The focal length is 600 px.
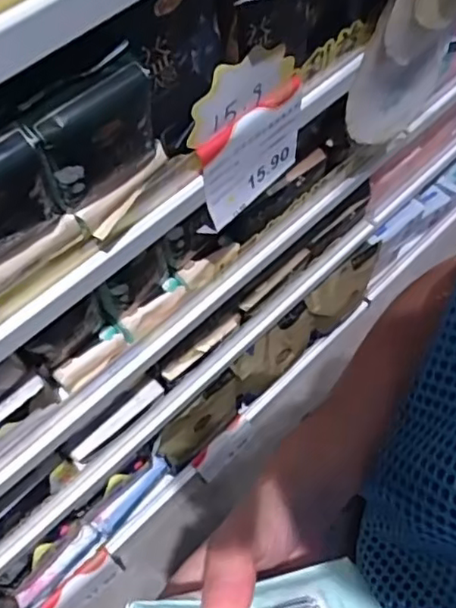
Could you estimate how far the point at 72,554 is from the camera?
3.718 ft

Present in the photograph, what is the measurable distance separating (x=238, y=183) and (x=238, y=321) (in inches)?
16.39

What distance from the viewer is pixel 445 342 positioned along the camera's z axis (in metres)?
0.309

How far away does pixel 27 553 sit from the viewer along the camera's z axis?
963mm

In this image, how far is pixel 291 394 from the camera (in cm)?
151.3

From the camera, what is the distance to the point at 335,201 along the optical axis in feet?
3.161

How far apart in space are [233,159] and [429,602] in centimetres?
42.7

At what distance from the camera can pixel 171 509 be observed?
1355mm

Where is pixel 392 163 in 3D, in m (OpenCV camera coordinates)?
(0.305, -0.260, 1.106)

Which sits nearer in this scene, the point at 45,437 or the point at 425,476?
the point at 425,476

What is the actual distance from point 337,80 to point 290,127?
8.9 centimetres

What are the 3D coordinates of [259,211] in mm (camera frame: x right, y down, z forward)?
(42, -124, 801)

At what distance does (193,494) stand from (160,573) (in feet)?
0.576

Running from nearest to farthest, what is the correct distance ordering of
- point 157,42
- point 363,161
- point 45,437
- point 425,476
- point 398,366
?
point 425,476 < point 398,366 < point 157,42 < point 45,437 < point 363,161

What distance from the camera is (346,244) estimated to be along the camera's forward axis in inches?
47.14

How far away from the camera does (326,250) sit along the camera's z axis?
113.2cm

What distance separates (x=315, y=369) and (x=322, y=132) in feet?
2.588

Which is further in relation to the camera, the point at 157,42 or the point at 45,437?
the point at 45,437

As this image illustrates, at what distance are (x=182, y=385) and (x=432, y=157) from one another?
727mm

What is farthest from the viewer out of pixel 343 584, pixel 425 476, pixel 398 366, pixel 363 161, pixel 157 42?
pixel 363 161

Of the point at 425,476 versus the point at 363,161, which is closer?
the point at 425,476

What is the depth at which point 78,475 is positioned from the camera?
0.950 meters

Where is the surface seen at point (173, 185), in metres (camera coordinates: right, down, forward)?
(-0.051, -0.114, 0.579)
